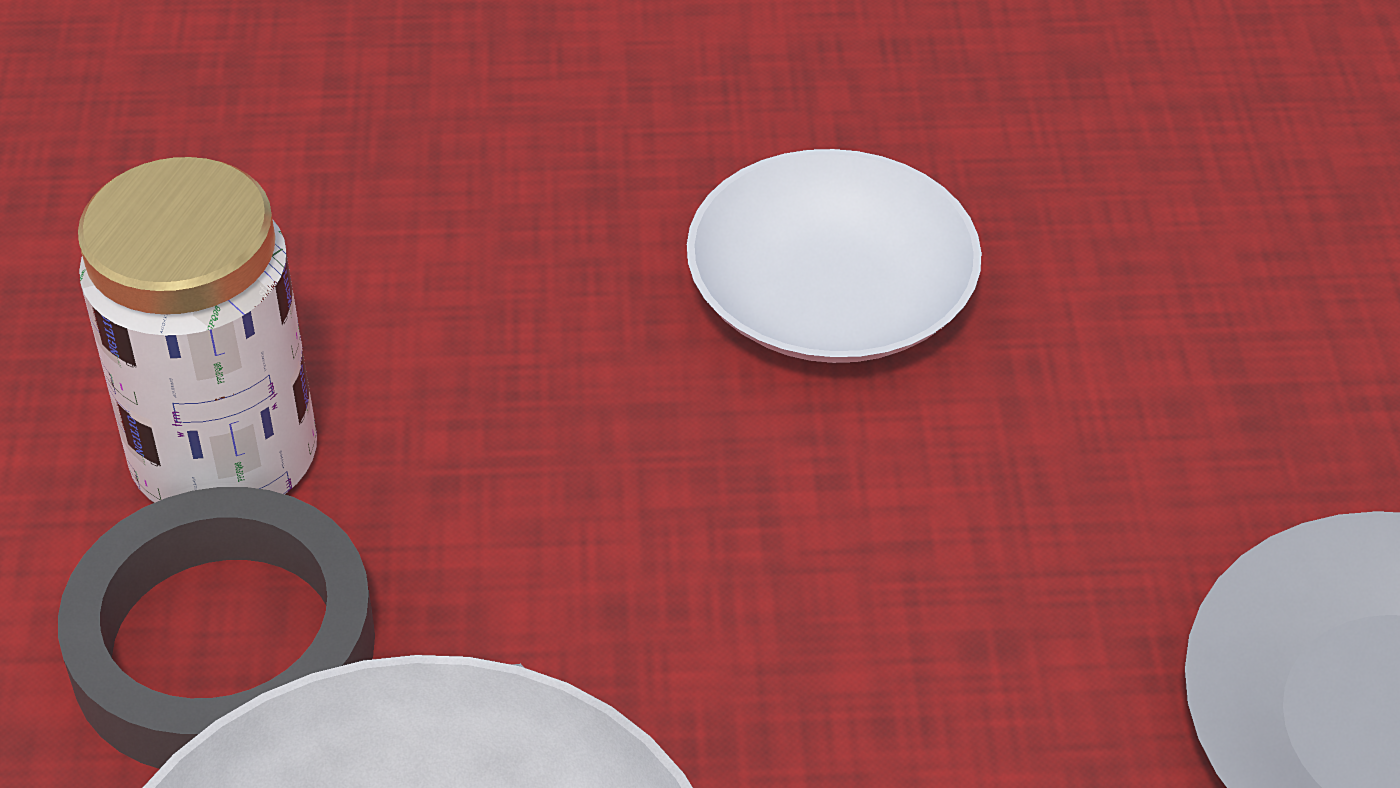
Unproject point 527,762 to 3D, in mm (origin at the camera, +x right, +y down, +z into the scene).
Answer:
(-54, 115, 754)

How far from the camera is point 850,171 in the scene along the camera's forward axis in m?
0.966

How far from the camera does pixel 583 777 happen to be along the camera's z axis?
74.7 centimetres

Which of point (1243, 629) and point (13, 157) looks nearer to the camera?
point (1243, 629)

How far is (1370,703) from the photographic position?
0.816 meters

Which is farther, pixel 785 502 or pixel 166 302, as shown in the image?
pixel 785 502

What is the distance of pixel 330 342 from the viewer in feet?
3.044

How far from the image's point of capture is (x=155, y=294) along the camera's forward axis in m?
0.781

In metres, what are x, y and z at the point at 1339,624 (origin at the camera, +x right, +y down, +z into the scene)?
(0.222, 0.080, 0.838)

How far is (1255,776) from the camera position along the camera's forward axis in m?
0.784

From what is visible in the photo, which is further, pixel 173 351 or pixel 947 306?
pixel 947 306

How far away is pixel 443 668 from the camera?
74.0 cm

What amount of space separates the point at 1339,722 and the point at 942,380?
0.200 metres

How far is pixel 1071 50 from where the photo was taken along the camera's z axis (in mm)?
1047

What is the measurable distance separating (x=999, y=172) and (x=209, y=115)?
331 millimetres

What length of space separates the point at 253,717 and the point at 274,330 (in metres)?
0.148

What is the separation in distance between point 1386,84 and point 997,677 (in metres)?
0.364
